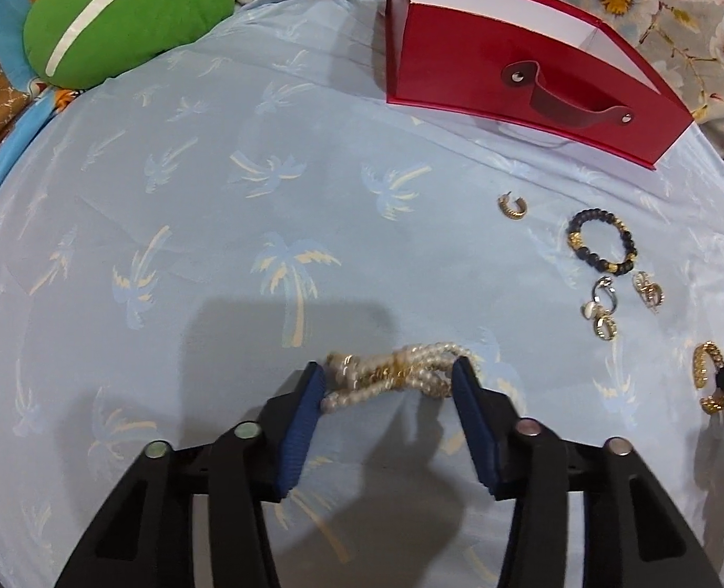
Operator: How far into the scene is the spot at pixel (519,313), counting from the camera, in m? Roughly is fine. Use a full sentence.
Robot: The depth of the spot at pixel (519,313) is 0.15 m.
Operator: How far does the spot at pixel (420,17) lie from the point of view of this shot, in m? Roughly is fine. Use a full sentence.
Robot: The depth of the spot at pixel (420,17) is 0.16 m.
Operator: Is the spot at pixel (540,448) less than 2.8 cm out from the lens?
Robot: No.
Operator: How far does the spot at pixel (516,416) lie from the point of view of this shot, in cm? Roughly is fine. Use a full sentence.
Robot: The estimated depth of the spot at pixel (516,416) from the camera is 8 cm.
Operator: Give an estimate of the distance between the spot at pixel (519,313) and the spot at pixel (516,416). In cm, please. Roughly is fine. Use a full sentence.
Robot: The distance separating the spot at pixel (519,313) and the spot at pixel (516,416) is roughly 8 cm.
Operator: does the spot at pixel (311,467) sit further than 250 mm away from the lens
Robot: No.
